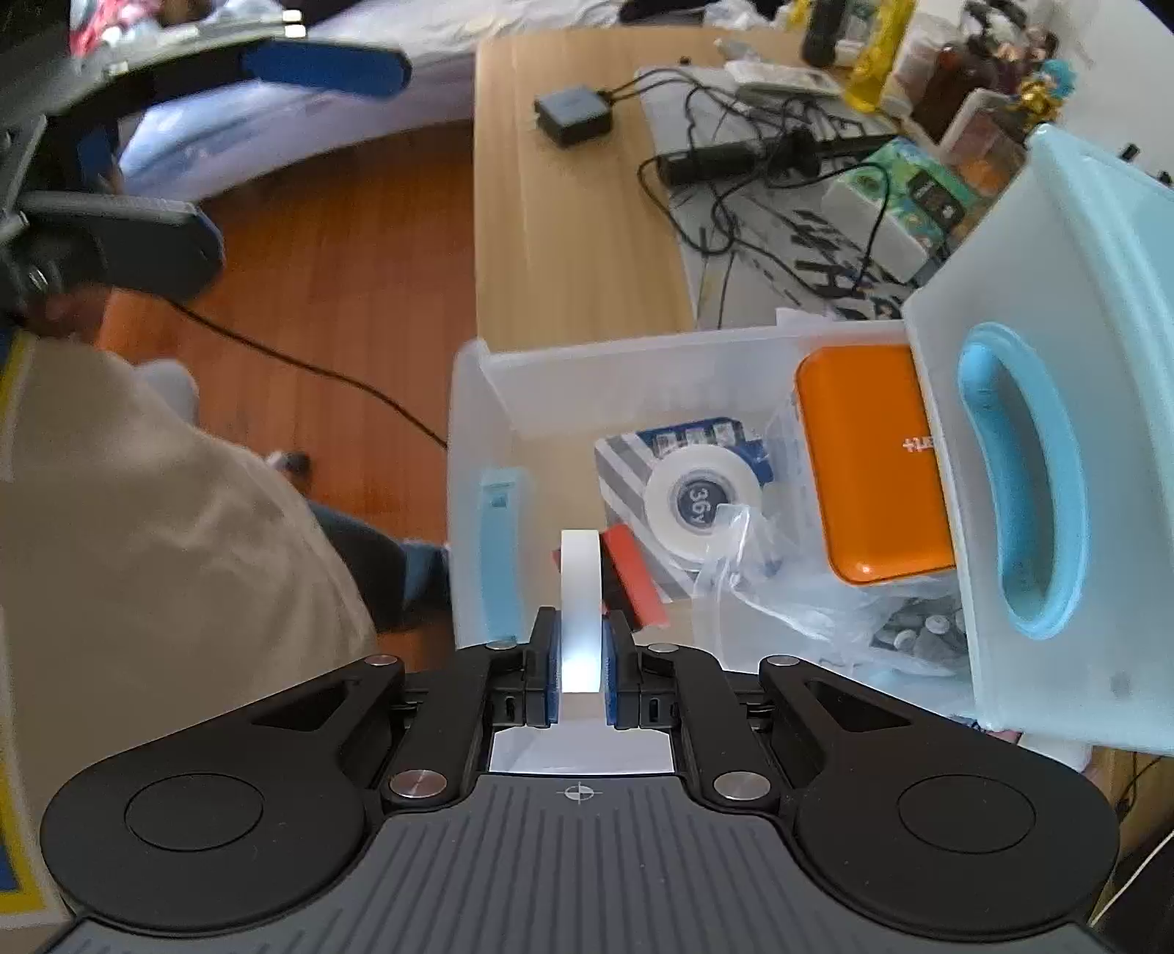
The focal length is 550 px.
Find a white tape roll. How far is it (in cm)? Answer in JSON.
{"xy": [687, 485], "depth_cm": 24.6}
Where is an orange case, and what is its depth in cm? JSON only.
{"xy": [862, 412], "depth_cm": 18.0}
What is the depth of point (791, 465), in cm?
21.7
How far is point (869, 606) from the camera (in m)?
0.20
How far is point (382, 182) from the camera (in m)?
1.36
